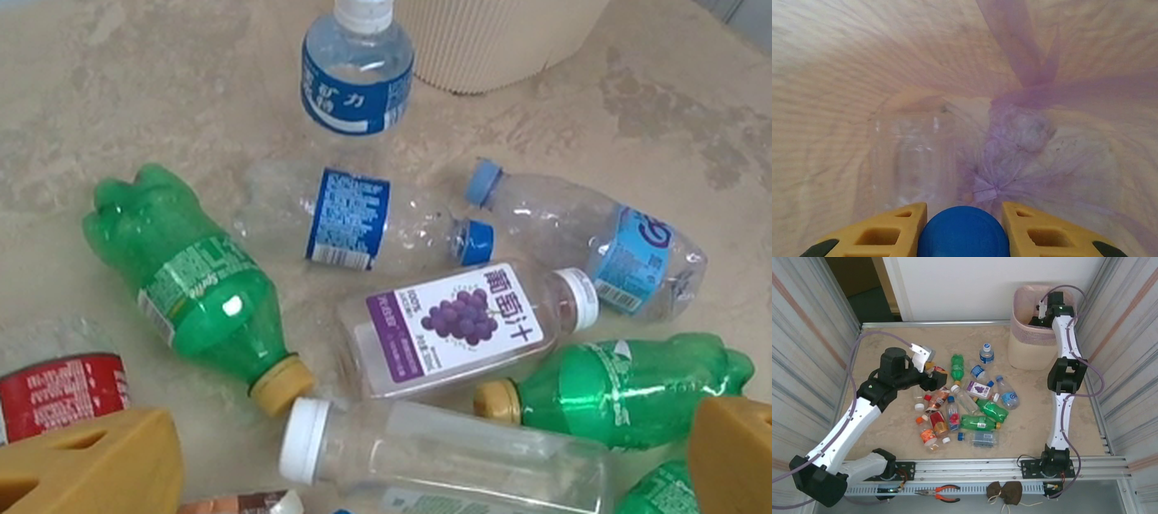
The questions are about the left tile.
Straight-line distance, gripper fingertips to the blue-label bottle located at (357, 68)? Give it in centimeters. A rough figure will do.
28
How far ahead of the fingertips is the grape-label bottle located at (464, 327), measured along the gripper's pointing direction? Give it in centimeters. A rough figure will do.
22
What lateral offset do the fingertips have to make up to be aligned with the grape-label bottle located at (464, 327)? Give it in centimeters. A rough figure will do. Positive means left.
-2
